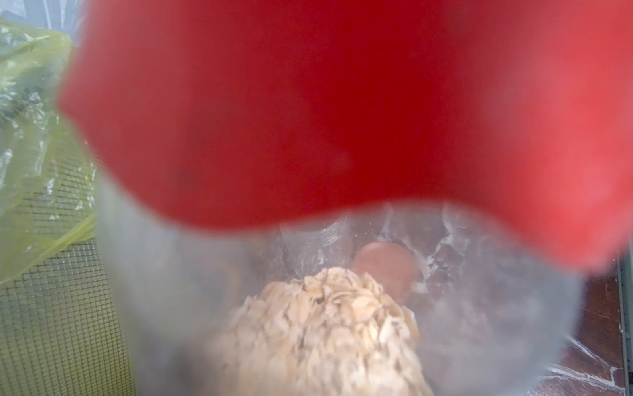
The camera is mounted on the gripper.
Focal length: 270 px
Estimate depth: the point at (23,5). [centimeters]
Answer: 35.8
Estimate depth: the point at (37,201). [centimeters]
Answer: 13.0
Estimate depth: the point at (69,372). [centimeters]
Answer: 17.1
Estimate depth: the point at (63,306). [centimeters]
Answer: 15.6
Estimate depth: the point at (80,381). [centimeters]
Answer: 18.0
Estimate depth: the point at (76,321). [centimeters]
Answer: 16.6
